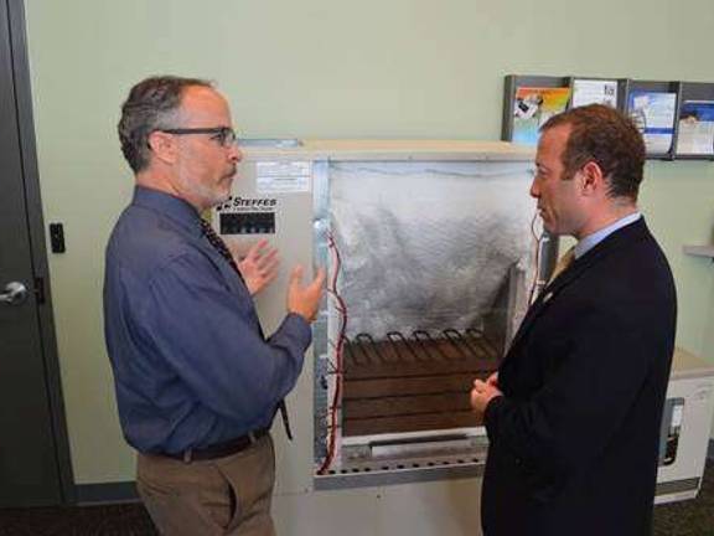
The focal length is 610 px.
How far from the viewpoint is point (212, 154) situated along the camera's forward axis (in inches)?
45.5

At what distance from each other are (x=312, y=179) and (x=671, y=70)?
65.9 inches

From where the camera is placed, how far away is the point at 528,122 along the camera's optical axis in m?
2.26

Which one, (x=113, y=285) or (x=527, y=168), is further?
(x=527, y=168)

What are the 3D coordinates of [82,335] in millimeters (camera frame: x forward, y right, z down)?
(2165, -983, 242)

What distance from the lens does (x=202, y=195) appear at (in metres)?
1.18

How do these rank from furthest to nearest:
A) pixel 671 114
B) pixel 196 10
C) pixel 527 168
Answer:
pixel 671 114, pixel 196 10, pixel 527 168

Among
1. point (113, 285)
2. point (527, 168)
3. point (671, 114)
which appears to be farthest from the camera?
point (671, 114)

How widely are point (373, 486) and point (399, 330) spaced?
44 centimetres

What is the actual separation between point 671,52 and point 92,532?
2.79 metres

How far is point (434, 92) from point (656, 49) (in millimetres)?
892

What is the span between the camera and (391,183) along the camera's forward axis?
1608 mm

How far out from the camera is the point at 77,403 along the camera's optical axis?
2.22m

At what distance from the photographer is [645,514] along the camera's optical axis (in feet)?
4.01

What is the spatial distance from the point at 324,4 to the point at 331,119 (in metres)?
0.38

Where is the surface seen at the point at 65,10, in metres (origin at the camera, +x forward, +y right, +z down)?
(1.92, -0.93, -0.82)

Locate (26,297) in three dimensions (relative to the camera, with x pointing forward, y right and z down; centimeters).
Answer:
(210, -115, 10)

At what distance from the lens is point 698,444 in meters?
2.27

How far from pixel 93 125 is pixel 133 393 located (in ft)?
3.89

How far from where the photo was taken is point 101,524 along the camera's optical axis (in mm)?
2215

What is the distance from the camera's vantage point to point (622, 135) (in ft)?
3.60

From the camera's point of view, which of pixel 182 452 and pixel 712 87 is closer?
pixel 182 452

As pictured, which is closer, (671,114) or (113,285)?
(113,285)
